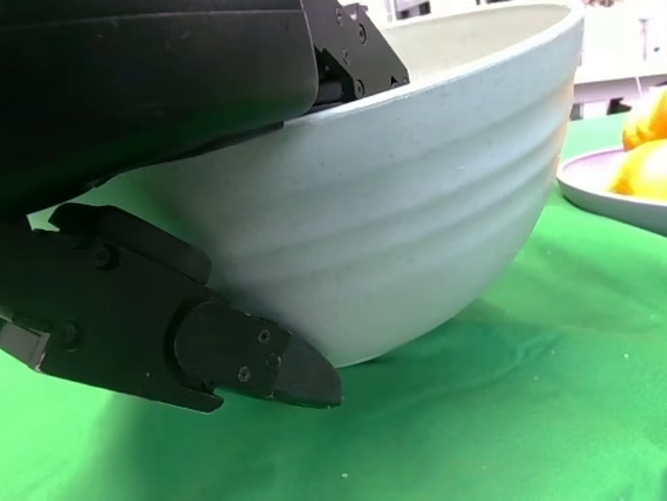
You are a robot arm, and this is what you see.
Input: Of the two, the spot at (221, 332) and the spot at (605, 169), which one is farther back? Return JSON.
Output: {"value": "spot at (605, 169)"}
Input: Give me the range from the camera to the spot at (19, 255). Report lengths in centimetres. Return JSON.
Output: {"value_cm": 8.6}
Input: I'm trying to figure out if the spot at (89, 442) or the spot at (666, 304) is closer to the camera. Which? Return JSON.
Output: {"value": "spot at (89, 442)"}
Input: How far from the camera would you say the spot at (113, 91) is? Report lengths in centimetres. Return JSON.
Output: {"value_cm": 7.4}
